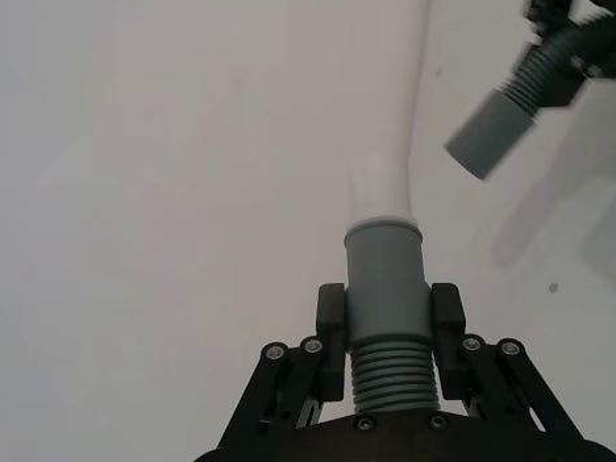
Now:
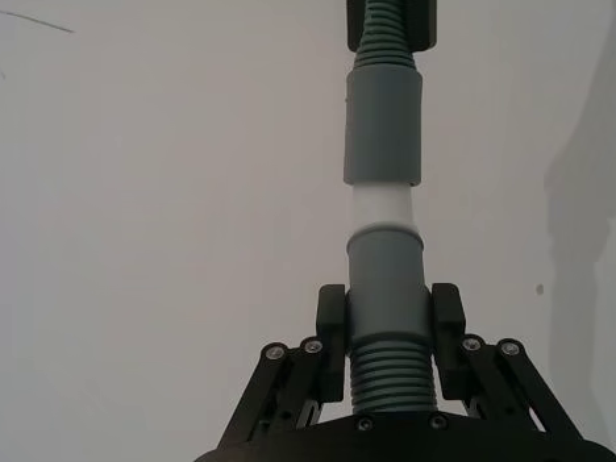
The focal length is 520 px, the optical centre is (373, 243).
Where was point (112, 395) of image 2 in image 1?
[89, 226]
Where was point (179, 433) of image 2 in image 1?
[146, 290]
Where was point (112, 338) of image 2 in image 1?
[108, 170]
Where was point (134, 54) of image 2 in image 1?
out of view
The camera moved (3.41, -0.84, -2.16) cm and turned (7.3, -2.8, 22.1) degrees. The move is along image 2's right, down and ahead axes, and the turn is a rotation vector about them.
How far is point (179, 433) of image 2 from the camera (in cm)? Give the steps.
In image 1: (146, 290)
Lens distortion: small
Corrected for the turn = (146, 290) rotated by (-7.3, 2.8, -22.1) degrees = (216, 434)
Disparity in x = 216 − 179 = 37 px
Pixels from centre = 216 − 373 = -157 px
Depth = (focal length × move right − pixels from centre × move ahead) / disparity = (520 × 3.41 − (-157) × (-2.16)) / 37 = (1773.2 − 339.12) / 37 = 1434.08 / 37 = 38.8 cm
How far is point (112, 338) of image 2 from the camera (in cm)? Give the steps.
In image 1: (108, 170)
Lens distortion: small
Corrected for the turn = (108, 170) rotated by (-7.3, 2.8, -22.1) degrees = (143, 334)
Disparity in x = 143 − 112 = 31 px
Pixels from centre = 143 − 373 = -230 px
Depth = (focal length × move right − pixels from centre × move ahead) / disparity = (520 × 3.41 − (-230) × (-2.16)) / 31 = (1773.2 − 496.8) / 31 = 1276.4 / 31 = 41.2 cm
